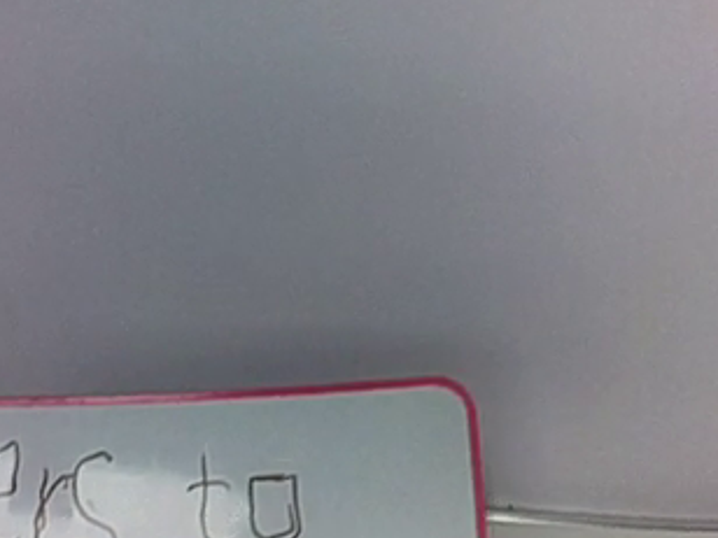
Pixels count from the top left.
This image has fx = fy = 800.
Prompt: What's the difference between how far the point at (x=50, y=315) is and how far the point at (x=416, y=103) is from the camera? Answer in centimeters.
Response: Approximately 20.9 cm.

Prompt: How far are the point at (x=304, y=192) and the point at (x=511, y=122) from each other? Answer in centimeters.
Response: Approximately 17.8 cm.

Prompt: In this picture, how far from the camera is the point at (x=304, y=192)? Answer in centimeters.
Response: Approximately 64.7 cm.

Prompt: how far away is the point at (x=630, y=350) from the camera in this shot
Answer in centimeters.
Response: Approximately 63.7 cm.

